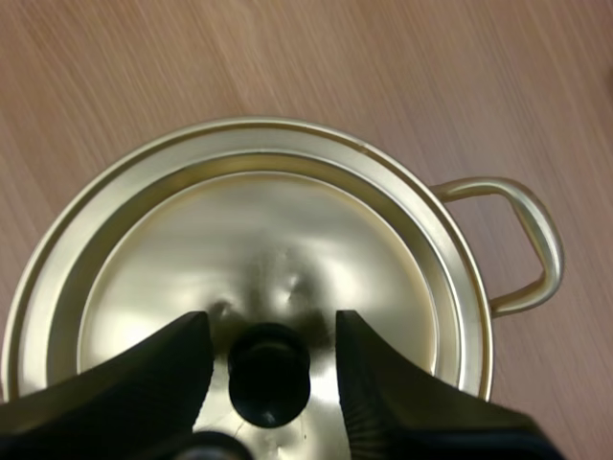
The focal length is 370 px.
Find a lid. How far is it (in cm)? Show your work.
Location: (247, 220)
Endpoints: (46, 235), (489, 334)
Size in the image = √((489 - 46)² + (334 - 235)²) = 454 px
Physical size ≈ 16.9 cm
Distance from the camera = focal length × physical size / size in the image = 370 × 16.9 / 454 = 13.8 cm
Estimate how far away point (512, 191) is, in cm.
12.9
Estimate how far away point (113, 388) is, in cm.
7.2
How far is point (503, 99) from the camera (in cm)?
22.7
